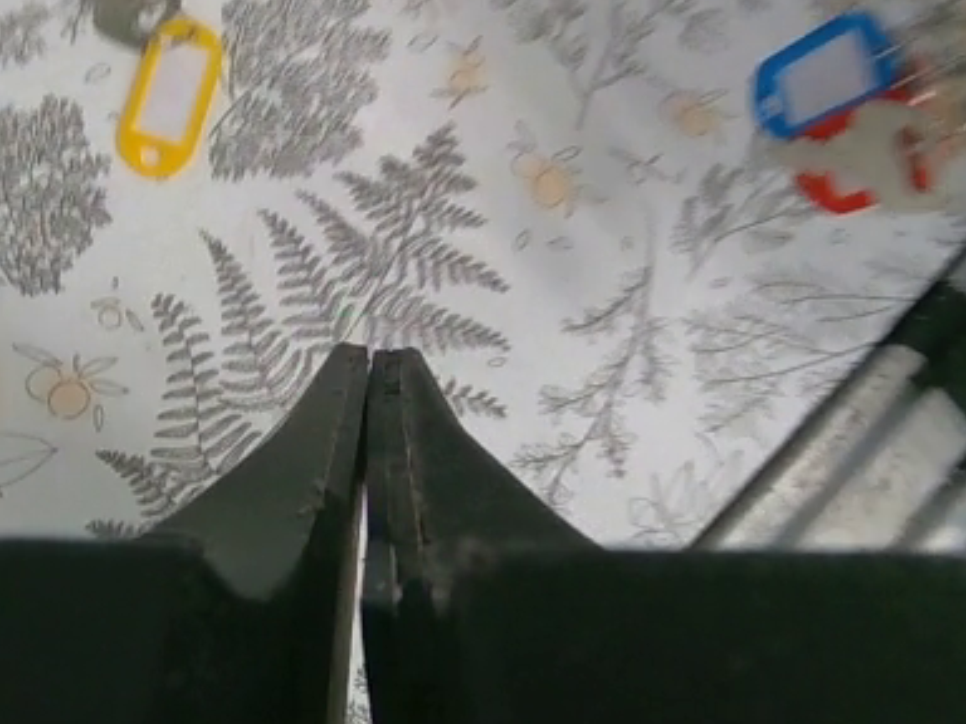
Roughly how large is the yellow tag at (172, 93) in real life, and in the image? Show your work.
True span ~ 4.8 cm
Edges: (145, 173), (197, 24)
Apparent span = sqrt((197 - 145)**2 + (173 - 24)**2) = 158 px
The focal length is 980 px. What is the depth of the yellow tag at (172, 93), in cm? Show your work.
Depth = focal length * true span / apparent span = 980 * 4.8 / 158 = 29.8 cm
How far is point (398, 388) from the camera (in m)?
0.12
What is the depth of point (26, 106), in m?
0.28
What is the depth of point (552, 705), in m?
0.03
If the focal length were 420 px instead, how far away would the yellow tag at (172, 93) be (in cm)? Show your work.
Depth = focal length * true span / apparent span = 420 * 4.8 / 158 = 12.8 cm
